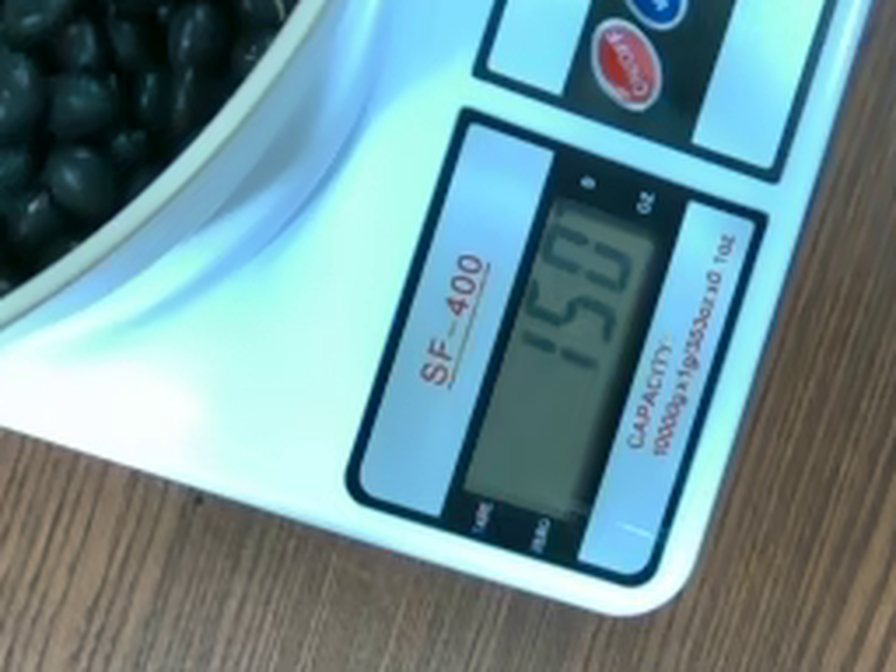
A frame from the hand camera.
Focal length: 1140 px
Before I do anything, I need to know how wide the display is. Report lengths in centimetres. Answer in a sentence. A grasp on the display requires a jaw opening of about 2.1 cm.
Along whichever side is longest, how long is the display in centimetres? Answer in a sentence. End to end, the display spans about 5.0 cm.
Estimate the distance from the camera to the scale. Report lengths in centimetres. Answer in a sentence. Measured from the camera, the scale is 18.8 cm away.
